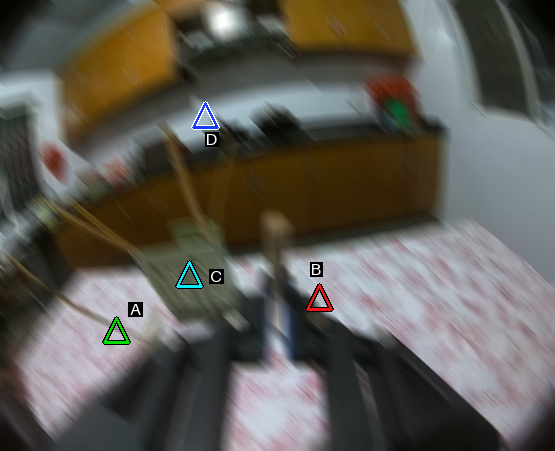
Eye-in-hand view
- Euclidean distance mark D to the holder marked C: 1862 millimeters
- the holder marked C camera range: 274 millimeters
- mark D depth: 1696 millimeters
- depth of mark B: 327 millimeters
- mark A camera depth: 288 millimeters
